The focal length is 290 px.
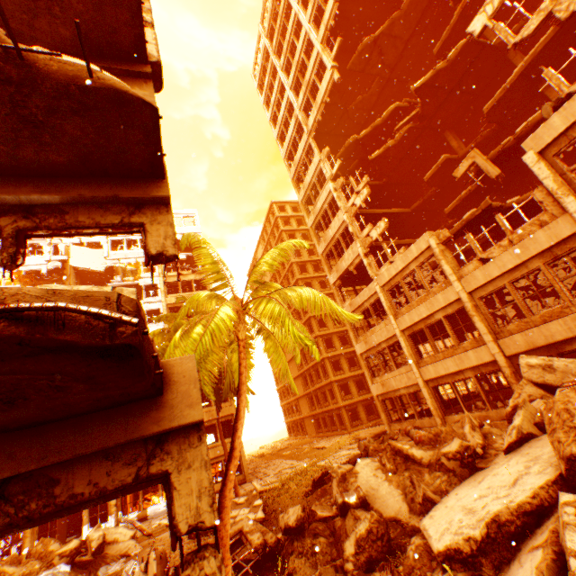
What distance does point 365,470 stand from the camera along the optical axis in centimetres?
973

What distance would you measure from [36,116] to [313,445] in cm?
3626

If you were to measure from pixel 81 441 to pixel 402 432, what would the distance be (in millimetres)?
19700

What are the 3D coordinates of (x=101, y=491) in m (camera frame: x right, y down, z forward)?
(-1.65, 1.80, 2.54)

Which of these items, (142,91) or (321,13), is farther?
(321,13)

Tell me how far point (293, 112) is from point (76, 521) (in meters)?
44.3

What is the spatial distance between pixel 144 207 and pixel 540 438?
9.80 meters

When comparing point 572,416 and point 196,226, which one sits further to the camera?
point 196,226

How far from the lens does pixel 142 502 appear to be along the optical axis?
72.7 ft

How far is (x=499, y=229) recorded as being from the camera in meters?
16.0

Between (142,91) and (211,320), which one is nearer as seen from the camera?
(142,91)

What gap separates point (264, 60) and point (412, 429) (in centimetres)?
3784

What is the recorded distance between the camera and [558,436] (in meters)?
5.03

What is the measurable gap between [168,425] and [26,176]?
352cm

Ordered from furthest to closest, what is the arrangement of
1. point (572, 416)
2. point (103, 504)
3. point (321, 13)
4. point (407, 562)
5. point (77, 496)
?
point (103, 504) > point (321, 13) > point (407, 562) > point (572, 416) > point (77, 496)

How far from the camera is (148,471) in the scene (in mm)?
2701

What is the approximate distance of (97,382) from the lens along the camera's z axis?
186 centimetres

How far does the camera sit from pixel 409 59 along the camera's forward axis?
70.9ft

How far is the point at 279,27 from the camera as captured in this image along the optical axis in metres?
27.4

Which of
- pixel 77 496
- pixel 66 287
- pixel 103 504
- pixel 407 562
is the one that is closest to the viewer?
pixel 66 287

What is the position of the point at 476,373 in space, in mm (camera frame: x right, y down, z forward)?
(8726, 3978, 13328)

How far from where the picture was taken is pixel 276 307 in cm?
729

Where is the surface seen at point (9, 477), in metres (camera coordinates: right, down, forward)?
(-2.35, 1.60, 2.43)
